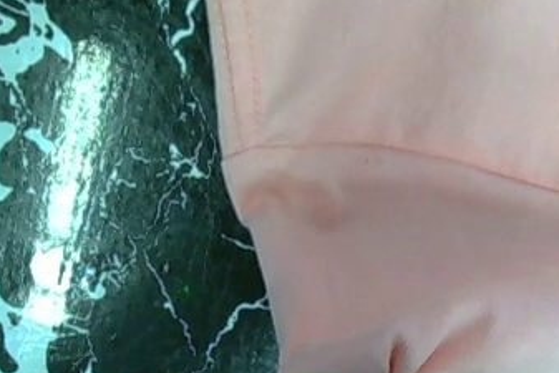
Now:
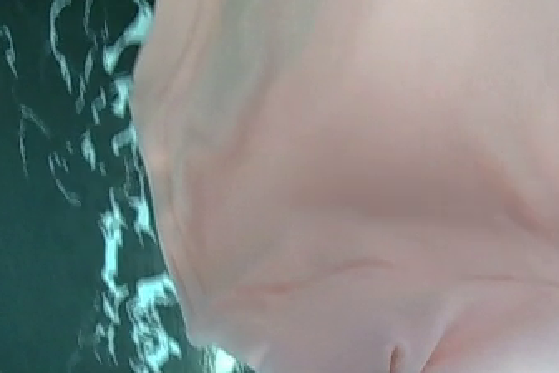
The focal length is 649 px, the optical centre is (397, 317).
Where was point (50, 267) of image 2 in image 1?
out of view
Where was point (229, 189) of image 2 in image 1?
out of view
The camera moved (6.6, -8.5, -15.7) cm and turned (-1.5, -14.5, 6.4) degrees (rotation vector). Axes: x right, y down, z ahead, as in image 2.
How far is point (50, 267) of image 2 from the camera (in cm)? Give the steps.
Match in image 1: out of view, so can't triangulate
Estimated depth ≈ 32.6 cm
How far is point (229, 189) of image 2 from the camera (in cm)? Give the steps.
Match in image 1: out of view, so can't triangulate
Estimated depth ≈ 30.4 cm
